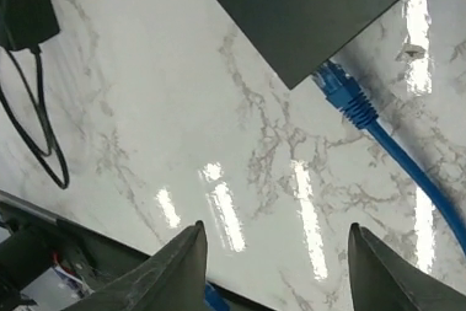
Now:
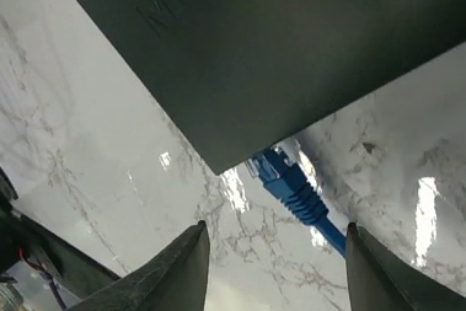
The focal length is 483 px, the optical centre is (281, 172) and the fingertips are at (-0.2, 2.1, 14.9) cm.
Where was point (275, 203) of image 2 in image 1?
[332, 119]
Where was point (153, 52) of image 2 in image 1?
out of view
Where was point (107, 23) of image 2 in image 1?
out of view
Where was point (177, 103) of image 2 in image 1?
[260, 30]
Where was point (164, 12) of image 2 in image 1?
out of view
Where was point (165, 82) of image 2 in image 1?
[251, 12]
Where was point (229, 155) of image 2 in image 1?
[304, 64]
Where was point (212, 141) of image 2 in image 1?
[289, 57]
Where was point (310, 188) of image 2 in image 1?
[363, 97]
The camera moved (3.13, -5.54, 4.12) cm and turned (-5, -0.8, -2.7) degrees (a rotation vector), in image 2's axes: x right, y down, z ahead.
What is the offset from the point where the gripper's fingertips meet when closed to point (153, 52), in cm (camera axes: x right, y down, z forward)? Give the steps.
In image 1: out of view, so can't triangulate
Depth by eye ≈ 14.7 cm
Right of the camera = (x - centre x) * depth / focal length = (153 - 281) * 14.7 / 483 = -3.9 cm
Down from the camera = (y - centre y) * depth / focal length = (52 - 172) * 14.7 / 483 = -3.7 cm
From the fingertips = (right, down, depth) - fingertips = (-3.9, -3.7, 14.7) - (-0.2, 2.1, 14.9) = (-3.7, -5.8, -0.2) cm
Between the fingers? no
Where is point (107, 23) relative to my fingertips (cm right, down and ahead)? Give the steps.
In image 1: out of view, so can't triangulate
Depth by eye ≈ 15.3 cm
Right of the camera = (x - centre x) * depth / focal length = (107 - 281) * 15.3 / 483 = -5.5 cm
Down from the camera = (y - centre y) * depth / focal length = (23 - 172) * 15.3 / 483 = -4.7 cm
From the fingertips = (right, down, depth) - fingertips = (-5.5, -4.7, 15.3) - (-0.2, 2.1, 14.9) = (-5.3, -6.8, 0.4) cm
Between the fingers? no
